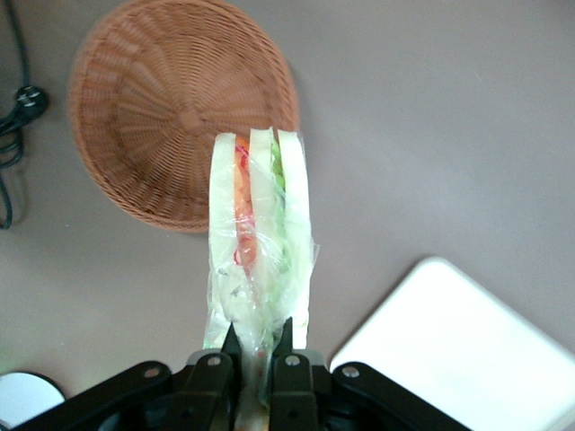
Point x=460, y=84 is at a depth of 46 centimetres.
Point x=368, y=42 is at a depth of 46 centimetres.
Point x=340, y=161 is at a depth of 50 centimetres.
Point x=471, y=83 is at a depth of 46 centimetres.
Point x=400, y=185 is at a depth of 50 centimetres.
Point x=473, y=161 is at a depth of 49 centimetres.
